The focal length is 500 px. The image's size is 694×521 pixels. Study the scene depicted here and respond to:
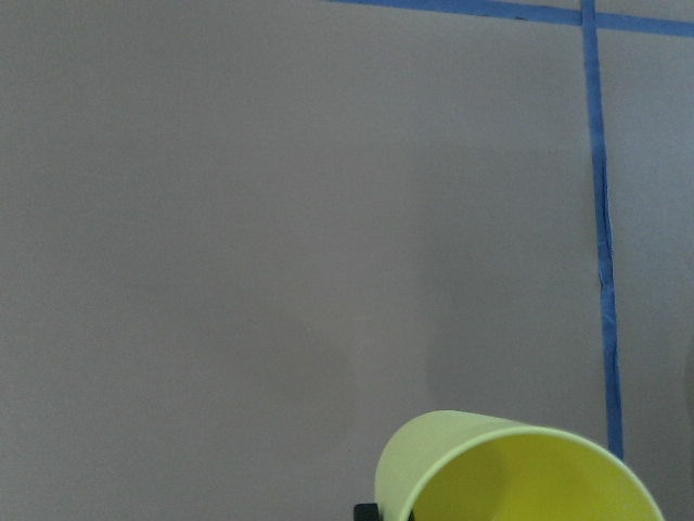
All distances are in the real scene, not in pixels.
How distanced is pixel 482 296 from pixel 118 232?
191 millimetres

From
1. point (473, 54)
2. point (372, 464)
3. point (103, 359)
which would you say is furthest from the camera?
point (473, 54)

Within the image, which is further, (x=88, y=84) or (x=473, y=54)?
(x=473, y=54)

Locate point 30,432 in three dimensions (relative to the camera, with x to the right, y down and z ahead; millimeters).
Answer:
(-144, 77, 228)

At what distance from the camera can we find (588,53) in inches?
11.95

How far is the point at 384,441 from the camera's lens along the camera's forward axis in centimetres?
26.3

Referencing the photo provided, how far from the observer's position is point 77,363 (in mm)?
234

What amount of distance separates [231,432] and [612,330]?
0.731ft

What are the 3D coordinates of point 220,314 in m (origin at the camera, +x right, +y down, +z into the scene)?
(-0.062, 0.026, 0.249)

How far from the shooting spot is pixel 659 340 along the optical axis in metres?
0.30

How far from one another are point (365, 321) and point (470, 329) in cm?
5.9

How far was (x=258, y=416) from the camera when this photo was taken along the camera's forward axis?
0.25 metres

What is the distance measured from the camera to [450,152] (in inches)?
11.06

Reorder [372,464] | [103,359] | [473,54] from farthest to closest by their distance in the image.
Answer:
[473,54] > [372,464] > [103,359]

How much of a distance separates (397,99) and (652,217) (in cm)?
17.4

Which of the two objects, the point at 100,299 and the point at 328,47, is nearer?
the point at 100,299

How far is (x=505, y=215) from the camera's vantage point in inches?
11.26

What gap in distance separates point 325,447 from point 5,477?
146 mm

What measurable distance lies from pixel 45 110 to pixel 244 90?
0.09 m

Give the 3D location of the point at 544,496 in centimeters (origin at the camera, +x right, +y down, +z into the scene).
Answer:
(8.0, 9.4, 20.3)

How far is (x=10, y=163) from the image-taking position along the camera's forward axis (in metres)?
0.23

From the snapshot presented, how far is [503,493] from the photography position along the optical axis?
0.21 meters
